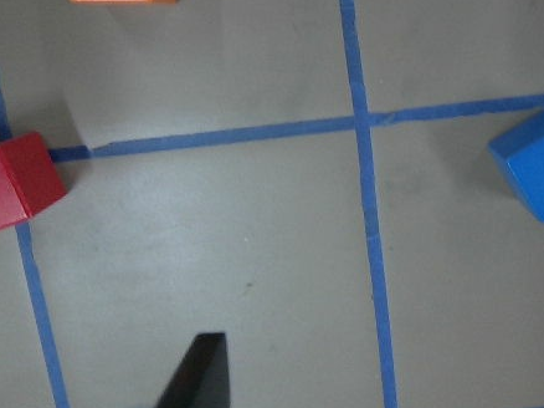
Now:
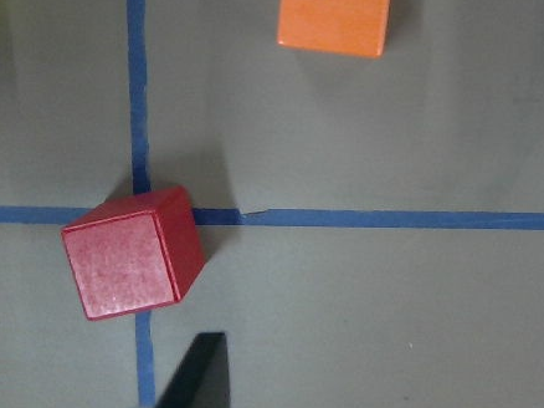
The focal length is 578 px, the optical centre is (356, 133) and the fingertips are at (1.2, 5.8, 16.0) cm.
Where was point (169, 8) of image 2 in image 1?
out of view
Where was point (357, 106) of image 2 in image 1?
[167, 47]
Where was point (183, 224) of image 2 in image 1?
[37, 160]
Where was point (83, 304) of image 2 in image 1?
out of view
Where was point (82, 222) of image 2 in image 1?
out of view
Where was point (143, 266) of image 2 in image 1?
[1, 193]
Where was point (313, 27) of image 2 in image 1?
out of view
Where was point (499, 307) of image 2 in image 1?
[313, 200]
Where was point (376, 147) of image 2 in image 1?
[189, 79]
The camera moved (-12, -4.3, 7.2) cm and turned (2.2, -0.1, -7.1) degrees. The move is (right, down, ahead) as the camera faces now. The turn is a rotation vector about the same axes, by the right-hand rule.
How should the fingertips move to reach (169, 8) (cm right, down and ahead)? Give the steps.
In image 1: out of view, so can't triangulate
Depth ≈ 31.1 cm
Right of the camera = (x - centre x) × depth / focal length = (169 - 356) × 31.1 / 578 = -10.1 cm
Down from the camera = (y - centre y) × depth / focal length = (8 - 133) × 31.1 / 578 = -6.7 cm
From the fingertips = (right, down, depth) - fingertips = (-10.1, -6.7, 31.1) - (1.2, 5.8, 16.0) = (-11.3, -12.5, 15.1) cm
Between the fingers? no
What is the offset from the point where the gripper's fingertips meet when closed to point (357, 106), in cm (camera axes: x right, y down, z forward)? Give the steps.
In image 1: (167, 47)
Lens distortion: small
With the camera's turn undone = (167, 47) rotated by (-2.2, 0.1, 7.1) degrees = (180, 47)
Parallax in x = 180 - 357 = -177 px
Pixels from centre = 180 - 356 = -176 px
Depth = (focal length × move right - pixels from centre × move ahead) / parallax = (578 × (-12) - (-176) × 7.2) / (-177) = (-6936 - (-1267.2)) / (-177) = -5668.8 / (-177) = 32.0 cm
Right of the camera = (x - centre x) × depth / focal length = (357 - 356) × 32.0 / 578 = 0.1 cm
Down from the camera = (y - centre y) × depth / focal length = (106 - 133) × 32.0 / 578 = -1.5 cm
From the fingertips = (right, down, depth) - fingertips = (0.1, -1.5, 32.0) - (1.2, 5.8, 16.0) = (-1.1, -7.3, 16.0) cm
Between the fingers? no
